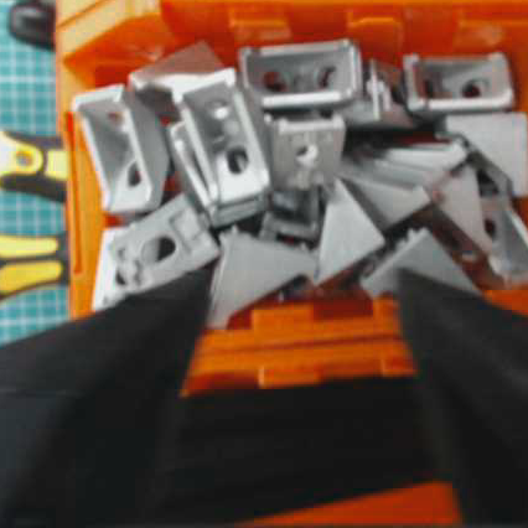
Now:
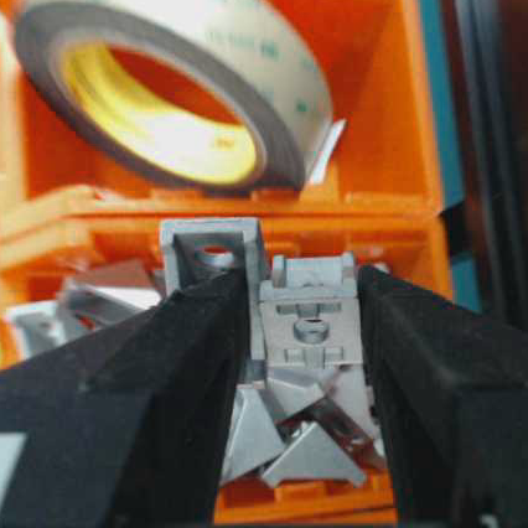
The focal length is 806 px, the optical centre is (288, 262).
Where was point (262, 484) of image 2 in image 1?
[361, 293]
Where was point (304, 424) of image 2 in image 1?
[410, 232]
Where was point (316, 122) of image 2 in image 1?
out of view
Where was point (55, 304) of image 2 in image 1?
[121, 87]
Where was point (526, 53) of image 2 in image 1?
out of view
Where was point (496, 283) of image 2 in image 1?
out of view
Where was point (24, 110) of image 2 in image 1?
out of view
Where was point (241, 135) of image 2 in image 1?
out of view
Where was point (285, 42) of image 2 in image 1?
out of view
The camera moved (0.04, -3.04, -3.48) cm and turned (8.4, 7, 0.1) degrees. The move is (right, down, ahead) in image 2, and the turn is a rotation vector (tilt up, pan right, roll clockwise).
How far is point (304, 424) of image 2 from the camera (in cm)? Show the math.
In image 1: (410, 232)
Lens distortion: small
Without the rotation = (410, 232) rotated by (-8.4, -7, -0.1) degrees = (311, 350)
Disparity in y = 350 - 424 = -74 px
Pixels from centre = 350 - 262 = 88 px
Depth = (focal length × move down - pixels from centre × move ahead) / disparity = (806 × (-3.04) - 88 × (-3.48)) / (-74) = (-2450.24 - (-306.24)) / (-74) = -2144 / (-74) = 29.0 cm
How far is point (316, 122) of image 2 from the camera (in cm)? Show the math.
In image 1: out of view, so can't triangulate
Estimated depth ≈ 27.0 cm
